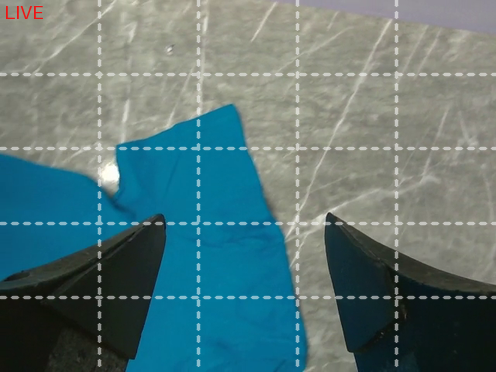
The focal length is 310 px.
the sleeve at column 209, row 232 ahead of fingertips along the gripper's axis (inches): 4.4
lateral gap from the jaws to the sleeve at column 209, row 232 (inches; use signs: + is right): -2.0
